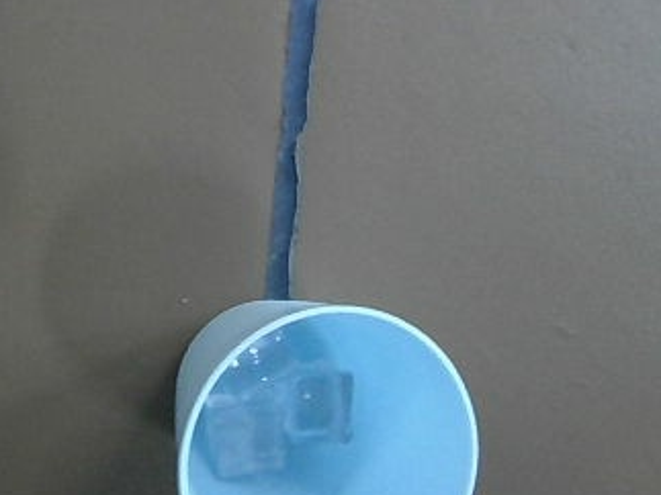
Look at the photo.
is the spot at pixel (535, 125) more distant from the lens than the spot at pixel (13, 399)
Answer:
yes
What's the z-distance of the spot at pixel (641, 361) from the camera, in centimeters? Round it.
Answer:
36 centimeters
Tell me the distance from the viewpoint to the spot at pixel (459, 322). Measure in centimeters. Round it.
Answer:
34 centimeters
